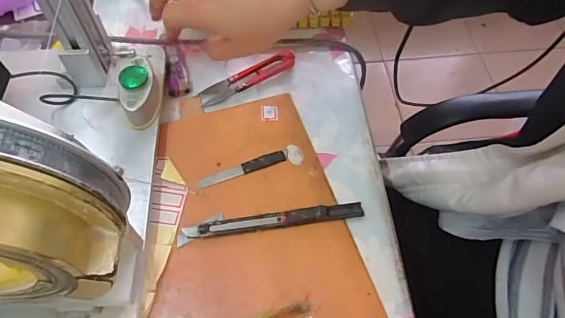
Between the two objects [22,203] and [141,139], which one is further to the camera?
[141,139]

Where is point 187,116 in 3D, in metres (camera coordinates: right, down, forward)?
(-0.086, -0.039, 0.379)

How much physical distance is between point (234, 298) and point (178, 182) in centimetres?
10.4

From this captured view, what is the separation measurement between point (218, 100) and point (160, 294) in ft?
0.58

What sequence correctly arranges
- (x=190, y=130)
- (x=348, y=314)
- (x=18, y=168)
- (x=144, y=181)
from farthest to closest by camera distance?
(x=190, y=130), (x=144, y=181), (x=348, y=314), (x=18, y=168)

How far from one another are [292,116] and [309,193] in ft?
0.26

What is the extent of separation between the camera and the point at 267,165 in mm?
355

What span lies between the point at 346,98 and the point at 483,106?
0.658ft

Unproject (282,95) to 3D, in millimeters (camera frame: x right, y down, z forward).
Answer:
(0, -60, 397)

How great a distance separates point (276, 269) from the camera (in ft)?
1.03

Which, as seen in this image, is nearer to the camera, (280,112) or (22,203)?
(22,203)

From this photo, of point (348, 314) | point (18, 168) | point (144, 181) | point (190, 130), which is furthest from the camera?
point (190, 130)

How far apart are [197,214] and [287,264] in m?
0.08

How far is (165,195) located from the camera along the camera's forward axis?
0.34 metres

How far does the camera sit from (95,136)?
346 mm

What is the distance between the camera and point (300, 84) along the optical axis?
40.5 centimetres

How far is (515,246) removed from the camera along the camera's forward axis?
34.6cm

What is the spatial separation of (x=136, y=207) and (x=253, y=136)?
11.5 centimetres

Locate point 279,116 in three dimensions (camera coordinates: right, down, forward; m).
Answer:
(-0.003, -0.039, 0.384)

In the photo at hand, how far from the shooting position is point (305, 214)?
1.073 feet

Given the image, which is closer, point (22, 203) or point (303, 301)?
point (22, 203)

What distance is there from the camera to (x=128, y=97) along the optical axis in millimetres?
335

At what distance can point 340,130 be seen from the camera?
0.38m
